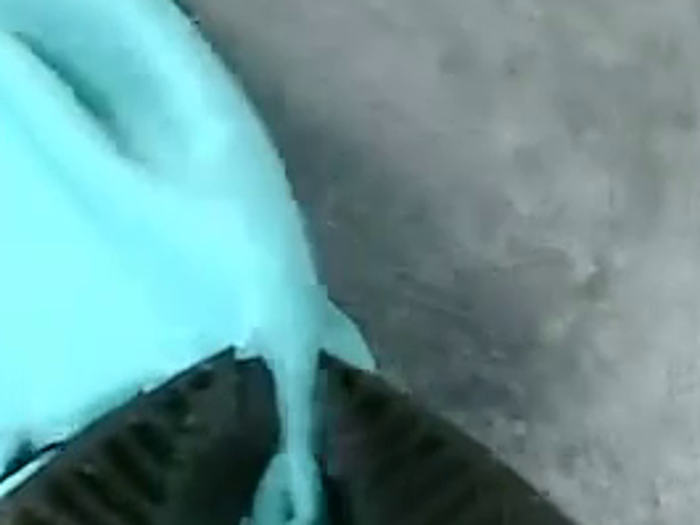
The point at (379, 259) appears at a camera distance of 257 mm.
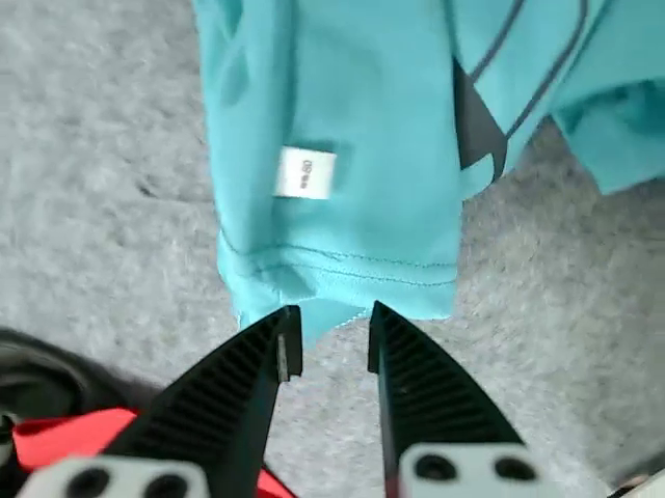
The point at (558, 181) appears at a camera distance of 171 mm.
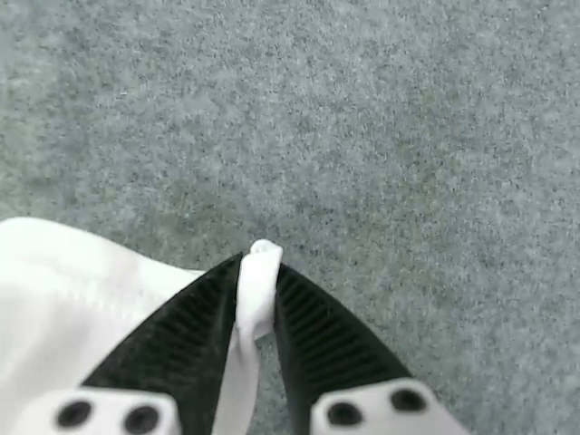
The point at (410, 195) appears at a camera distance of 190 mm.
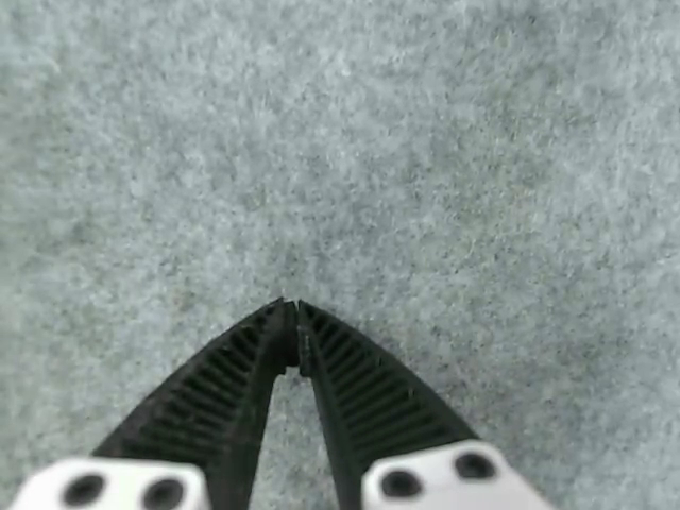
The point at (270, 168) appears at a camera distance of 121 mm.
